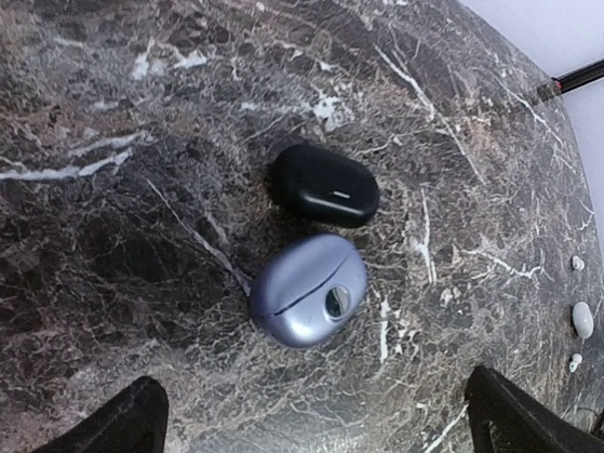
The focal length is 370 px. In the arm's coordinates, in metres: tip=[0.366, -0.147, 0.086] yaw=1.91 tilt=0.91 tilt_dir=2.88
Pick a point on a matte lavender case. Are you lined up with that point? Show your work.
Matte lavender case: at (308, 292)
Spot straight below the gripper: (214, 363)
Offset right in the picture ≈ 0.034 m
Offset up in the picture ≈ 0.034 m
Picture right, in the arm's axes = (cos(yaw), sin(yaw)) = (cos(1.91), sin(1.91)) = (-0.333, 0.943)
Picture up, in the arm's axes = (-sin(yaw), cos(yaw)) = (-0.943, -0.333)
Move = offset right × picture right + offset up × picture up = 0.034 × (-0.333, 0.943) + 0.034 × (-0.943, -0.333) = (-0.043, 0.021) m
New position = tip + move = (0.366, -0.147) + (-0.043, 0.021) = (0.323, -0.126) m
Distance to move = √((-0.043)² + 0.021²) = 0.048 m
Lined up (within 0.02 m)? 0.048 ≥ 0.02, so no
